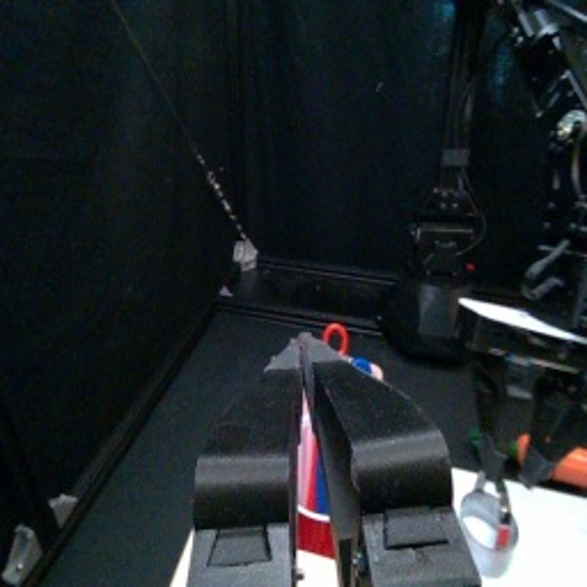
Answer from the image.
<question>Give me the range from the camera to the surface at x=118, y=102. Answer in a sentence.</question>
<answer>The distance between the lens and the surface at x=118, y=102 is 0.431m.</answer>
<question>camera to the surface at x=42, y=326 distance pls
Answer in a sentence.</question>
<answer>The camera sees the surface at x=42, y=326 at a depth of 0.358m.</answer>
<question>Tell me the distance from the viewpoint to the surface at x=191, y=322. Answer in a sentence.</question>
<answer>Looking through the camera, the surface at x=191, y=322 is about 0.628m away.</answer>
